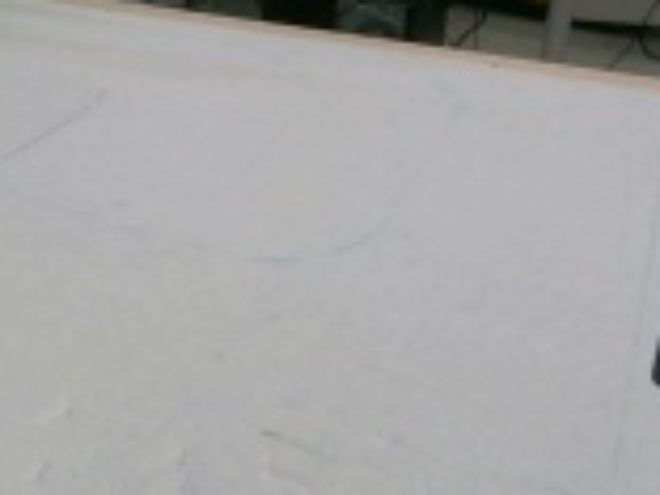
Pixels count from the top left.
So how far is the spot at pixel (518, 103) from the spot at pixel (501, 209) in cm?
roughly 9.5 centimetres
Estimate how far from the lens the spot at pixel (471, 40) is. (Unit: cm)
roughly 246.7 centimetres
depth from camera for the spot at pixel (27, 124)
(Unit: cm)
roughly 33.1 centimetres
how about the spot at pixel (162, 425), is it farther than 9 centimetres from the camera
yes
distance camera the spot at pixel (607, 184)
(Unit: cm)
roughly 31.9 centimetres
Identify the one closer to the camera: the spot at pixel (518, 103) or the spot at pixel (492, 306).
the spot at pixel (492, 306)
